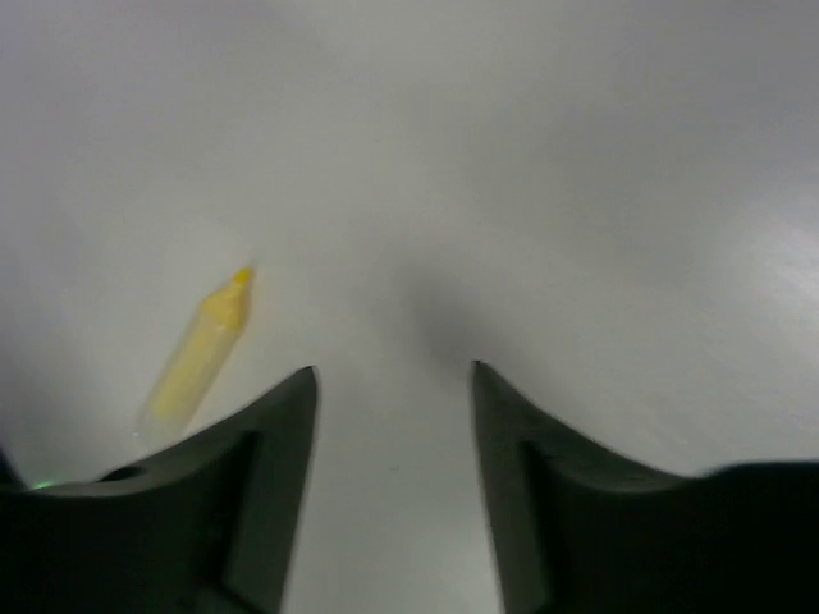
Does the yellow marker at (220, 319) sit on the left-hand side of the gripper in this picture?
yes
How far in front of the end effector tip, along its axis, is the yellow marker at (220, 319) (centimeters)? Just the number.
7.0
